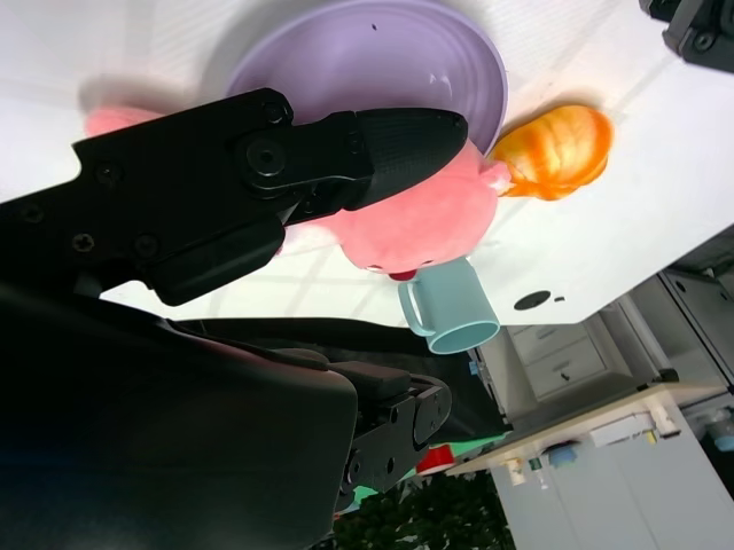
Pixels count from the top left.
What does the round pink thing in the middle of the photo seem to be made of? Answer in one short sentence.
It seems to be made of soft plush fabric.
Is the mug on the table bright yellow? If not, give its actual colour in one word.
Teal
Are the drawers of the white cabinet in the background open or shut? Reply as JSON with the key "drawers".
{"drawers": "shut"}
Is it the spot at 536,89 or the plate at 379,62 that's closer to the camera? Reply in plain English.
The plate at 379,62 is closest.
